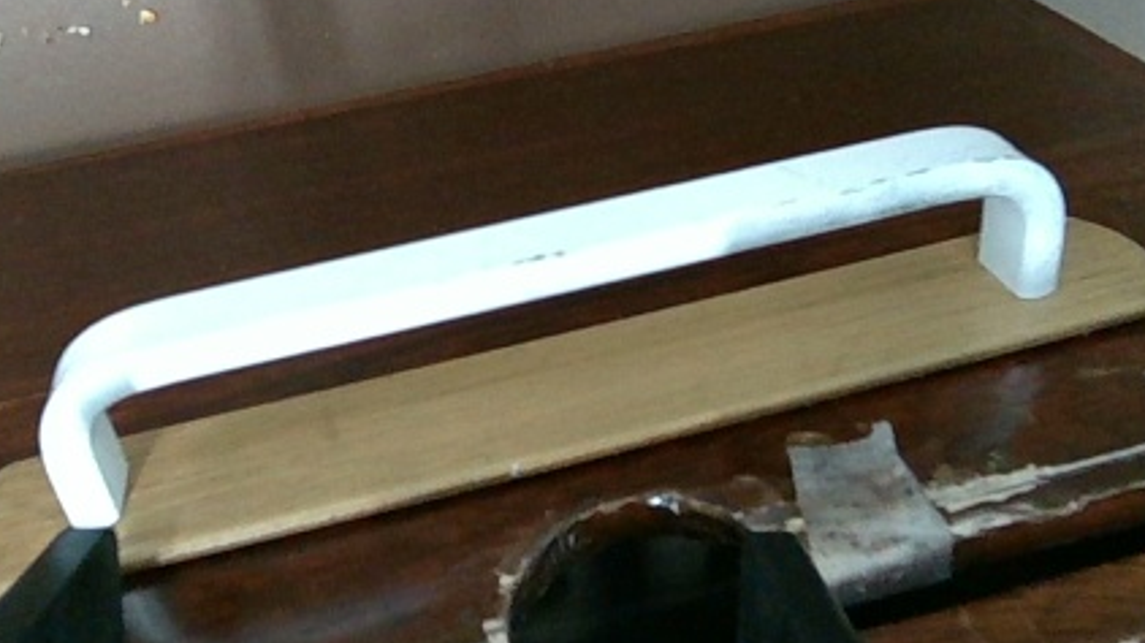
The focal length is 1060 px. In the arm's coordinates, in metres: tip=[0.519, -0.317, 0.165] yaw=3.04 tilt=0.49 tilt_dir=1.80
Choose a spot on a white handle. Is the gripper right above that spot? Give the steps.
White handle: pixel (237, 324)
Where the gripper would land: (422, 583)
Offset right in the image ~ -0.022 m
Offset up in the image ~ 0.042 m
Image right, in the arm's axes = (cos(yaw), sin(yaw)) = (cos(3.04), sin(3.04)) = (-0.995, 0.101)
Image up, in the arm's axes = (-sin(yaw), cos(yaw)) = (-0.101, -0.995)
Move = offset right * image right + offset up * image up = -0.022 * (-0.995, 0.101) + 0.042 * (-0.101, -0.995) = (0.018, -0.044) m
Target = tip + move = (0.519, -0.317) + (0.018, -0.044) = (0.537, -0.361) m
Length of the move = sqrt(0.018**2 + (-0.044)**2) = 0.048 m
Lined up (within 0.02 m)? 0.048 >= 0.02, so no
